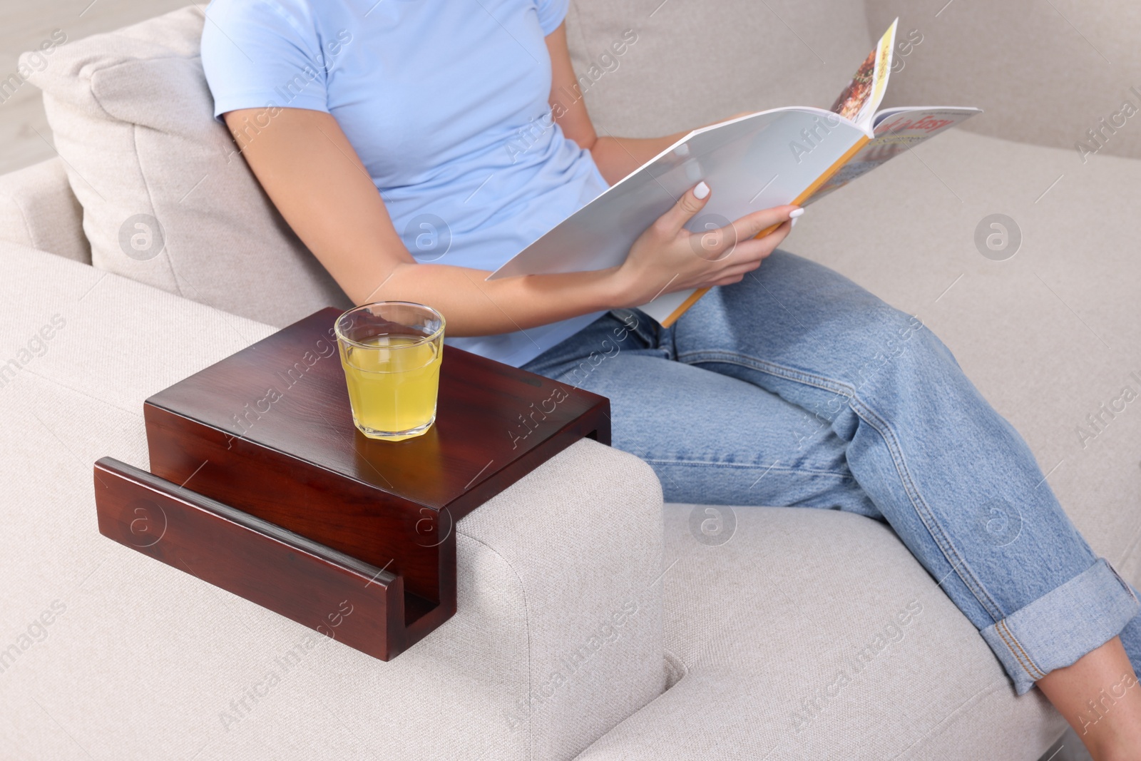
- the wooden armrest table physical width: 8.3 inches
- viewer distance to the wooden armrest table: 40.5 inches
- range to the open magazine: 47.6 inches
